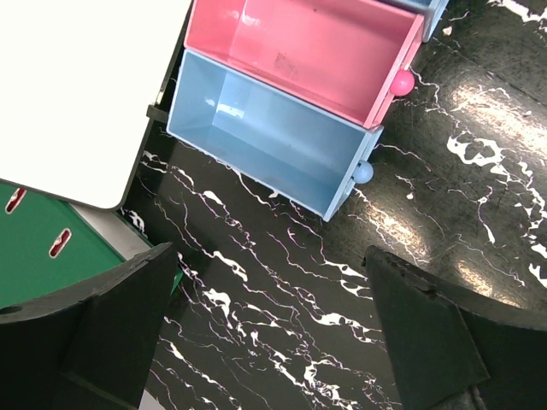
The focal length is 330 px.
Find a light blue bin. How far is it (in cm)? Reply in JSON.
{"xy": [302, 151], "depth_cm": 32.5}
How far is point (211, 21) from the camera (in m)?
0.29
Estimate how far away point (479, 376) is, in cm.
6.9
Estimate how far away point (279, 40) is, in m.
0.31
